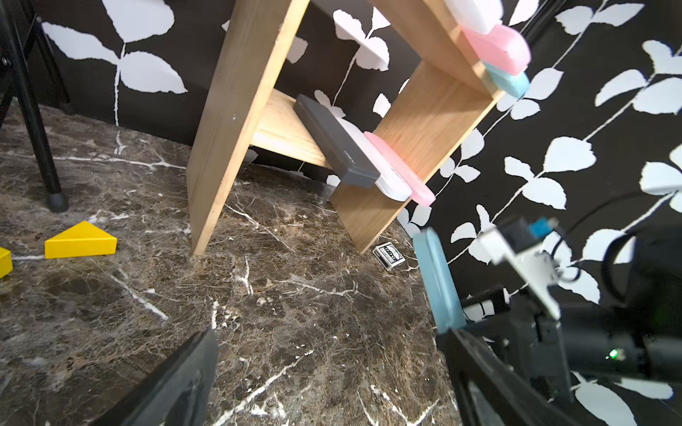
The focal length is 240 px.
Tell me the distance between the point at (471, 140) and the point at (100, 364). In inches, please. It's about 39.9 inches.
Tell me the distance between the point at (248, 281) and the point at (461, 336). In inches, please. It's about 14.0 inches.
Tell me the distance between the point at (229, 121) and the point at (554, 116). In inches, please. It's about 34.1 inches.
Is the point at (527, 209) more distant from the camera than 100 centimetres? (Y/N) N
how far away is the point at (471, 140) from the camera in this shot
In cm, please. The depth is 85.0 centimetres.
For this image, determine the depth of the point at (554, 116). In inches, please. I'd say 27.0 inches.
